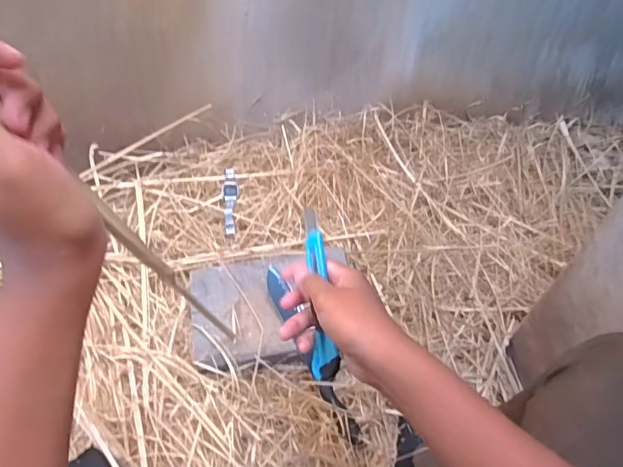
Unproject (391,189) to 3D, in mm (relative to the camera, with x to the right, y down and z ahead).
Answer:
(171, -95, 1024)

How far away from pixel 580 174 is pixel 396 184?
1.615ft

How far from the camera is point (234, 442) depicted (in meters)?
0.704

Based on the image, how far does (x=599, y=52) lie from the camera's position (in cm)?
110.9

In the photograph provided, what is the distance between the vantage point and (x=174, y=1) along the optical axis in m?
0.824

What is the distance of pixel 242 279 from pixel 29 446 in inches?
22.64

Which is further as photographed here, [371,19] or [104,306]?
[371,19]

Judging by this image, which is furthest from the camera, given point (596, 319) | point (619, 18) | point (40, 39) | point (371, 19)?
point (619, 18)

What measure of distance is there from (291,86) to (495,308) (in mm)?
603

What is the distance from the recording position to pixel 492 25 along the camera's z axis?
1.000m

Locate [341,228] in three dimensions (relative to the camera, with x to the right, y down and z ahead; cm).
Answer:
(5.9, -1.1, 94.5)

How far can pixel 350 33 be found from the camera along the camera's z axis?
3.113ft

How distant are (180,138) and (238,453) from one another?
0.662 meters

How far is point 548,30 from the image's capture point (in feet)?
3.388

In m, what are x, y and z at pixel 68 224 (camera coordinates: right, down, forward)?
(-0.120, -0.004, 0.236)

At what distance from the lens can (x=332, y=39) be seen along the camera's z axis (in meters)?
0.944

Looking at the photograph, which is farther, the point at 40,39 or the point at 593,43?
the point at 593,43

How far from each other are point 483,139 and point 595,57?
0.318 meters

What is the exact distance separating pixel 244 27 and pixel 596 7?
746 mm

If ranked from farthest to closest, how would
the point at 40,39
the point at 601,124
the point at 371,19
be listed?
the point at 601,124 → the point at 371,19 → the point at 40,39

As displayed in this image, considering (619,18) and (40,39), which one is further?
(619,18)

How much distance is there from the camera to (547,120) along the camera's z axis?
1.228 m

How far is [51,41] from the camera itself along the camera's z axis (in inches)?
32.72
